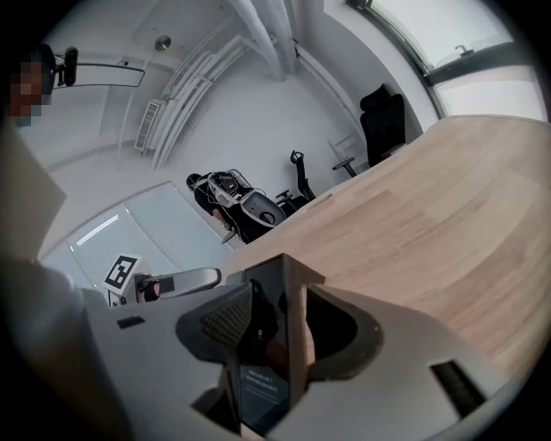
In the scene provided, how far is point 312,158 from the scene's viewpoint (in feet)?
5.915

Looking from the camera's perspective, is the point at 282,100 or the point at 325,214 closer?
the point at 325,214

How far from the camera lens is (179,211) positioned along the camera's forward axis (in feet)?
7.008

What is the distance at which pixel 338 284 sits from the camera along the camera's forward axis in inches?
6.56

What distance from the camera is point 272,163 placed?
1957 mm

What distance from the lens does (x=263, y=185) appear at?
84.28 inches

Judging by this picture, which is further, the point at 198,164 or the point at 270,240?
the point at 198,164

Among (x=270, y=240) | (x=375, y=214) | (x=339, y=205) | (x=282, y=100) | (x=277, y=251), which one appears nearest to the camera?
(x=375, y=214)

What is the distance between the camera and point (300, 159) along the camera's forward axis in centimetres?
155.2

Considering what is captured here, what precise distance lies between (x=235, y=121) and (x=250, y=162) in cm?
73.3

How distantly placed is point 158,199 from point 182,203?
47.3 centimetres

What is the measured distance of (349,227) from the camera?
0.806ft

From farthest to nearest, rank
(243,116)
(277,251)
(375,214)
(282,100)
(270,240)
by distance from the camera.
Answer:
(243,116) > (282,100) > (270,240) > (277,251) > (375,214)

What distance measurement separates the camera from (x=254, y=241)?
0.634 meters

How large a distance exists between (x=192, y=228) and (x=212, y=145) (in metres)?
1.575

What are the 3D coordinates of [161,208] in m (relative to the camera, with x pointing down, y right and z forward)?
(-0.212, -2.053, 1.854)

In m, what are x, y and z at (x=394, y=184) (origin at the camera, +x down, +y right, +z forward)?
(-0.081, 0.263, 0.229)

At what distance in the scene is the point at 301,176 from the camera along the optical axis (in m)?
1.620

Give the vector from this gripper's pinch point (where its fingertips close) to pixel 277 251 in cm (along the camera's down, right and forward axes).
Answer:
(3.8, 0.7, 28.0)

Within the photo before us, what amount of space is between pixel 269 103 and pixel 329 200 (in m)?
2.031

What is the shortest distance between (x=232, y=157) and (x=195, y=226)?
4.815 ft

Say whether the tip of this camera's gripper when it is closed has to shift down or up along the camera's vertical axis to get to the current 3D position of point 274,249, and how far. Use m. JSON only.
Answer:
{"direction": "down", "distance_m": 0.039}

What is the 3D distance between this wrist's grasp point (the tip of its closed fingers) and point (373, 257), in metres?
0.154

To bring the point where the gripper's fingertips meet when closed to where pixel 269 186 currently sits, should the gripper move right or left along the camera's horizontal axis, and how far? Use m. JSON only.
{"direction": "left", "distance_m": 0.122}

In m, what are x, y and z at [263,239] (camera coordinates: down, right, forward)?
(0.083, -0.060, 0.562)

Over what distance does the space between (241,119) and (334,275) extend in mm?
2375
